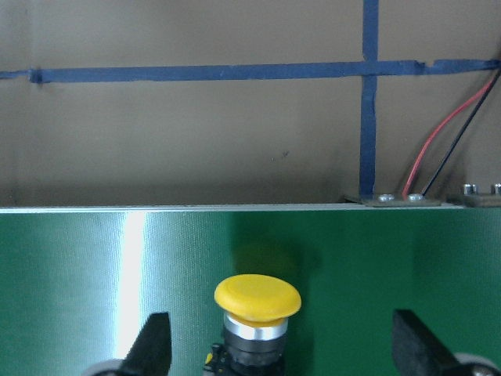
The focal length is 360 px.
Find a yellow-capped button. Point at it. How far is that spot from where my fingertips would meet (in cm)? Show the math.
Where the fingertips would meet: pixel (278, 319), depth ≈ 16.0 cm
Yellow-capped button: pixel (254, 298), depth ≈ 16.6 cm
Forward = object depth - fingertip depth = 16.6 - 16.0 = 0.6 cm
Right of the fingertips ≈ -1.1 cm
Down from the fingertips ≈ -0.7 cm
Straight-line distance = sqrt(forward^2 + right^2 + down^2) = sqrt(0.6^2 + (-1.1)^2 + (-0.7)^2) = 1.4 cm
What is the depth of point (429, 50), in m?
0.242
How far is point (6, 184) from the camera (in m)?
0.271
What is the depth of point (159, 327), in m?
0.132
